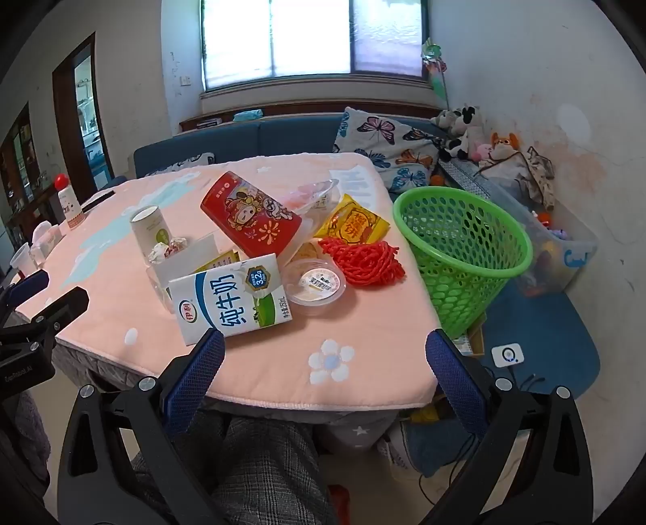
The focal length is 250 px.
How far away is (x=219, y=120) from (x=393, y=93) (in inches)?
55.58

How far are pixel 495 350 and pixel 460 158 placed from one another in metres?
1.05

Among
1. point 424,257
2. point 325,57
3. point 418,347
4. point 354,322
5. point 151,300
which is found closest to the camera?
point 418,347

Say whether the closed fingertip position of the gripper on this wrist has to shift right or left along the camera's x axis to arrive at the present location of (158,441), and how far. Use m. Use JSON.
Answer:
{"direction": "left", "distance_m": 0.043}

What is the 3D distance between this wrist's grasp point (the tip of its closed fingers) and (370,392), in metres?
0.11

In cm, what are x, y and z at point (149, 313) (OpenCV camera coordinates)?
(-22.3, 6.7, 25.4)

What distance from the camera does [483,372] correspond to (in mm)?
68

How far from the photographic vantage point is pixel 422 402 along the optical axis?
18.9 cm

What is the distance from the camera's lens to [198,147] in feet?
4.41

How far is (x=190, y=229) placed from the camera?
40.4cm

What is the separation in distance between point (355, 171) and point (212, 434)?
2.042 feet

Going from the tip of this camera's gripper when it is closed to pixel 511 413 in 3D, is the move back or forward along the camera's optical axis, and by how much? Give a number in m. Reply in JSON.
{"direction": "back", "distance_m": 0.084}

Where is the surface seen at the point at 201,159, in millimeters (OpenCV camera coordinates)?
(-780, -640, 1339)

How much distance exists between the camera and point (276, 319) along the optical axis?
0.22 meters

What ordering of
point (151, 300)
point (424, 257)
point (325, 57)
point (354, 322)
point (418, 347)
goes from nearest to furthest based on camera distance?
point (418, 347), point (354, 322), point (151, 300), point (424, 257), point (325, 57)

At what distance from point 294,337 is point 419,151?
1311mm

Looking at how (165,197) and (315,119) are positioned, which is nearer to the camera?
(165,197)

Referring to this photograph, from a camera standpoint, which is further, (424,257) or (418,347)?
(424,257)

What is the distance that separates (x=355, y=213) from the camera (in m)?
0.35

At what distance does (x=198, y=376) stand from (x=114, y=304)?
31.7 centimetres

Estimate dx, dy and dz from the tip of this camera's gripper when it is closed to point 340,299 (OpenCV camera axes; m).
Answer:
(0.016, 0.006, 0.144)

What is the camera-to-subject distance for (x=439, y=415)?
386 mm

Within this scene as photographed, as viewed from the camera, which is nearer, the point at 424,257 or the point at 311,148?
the point at 424,257

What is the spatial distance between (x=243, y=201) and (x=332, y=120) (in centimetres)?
127.1

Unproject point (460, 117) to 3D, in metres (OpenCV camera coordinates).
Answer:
(0.764, -0.808, 1.081)

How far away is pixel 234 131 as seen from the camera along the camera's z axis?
1.31 metres

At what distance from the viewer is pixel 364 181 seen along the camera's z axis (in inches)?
21.19
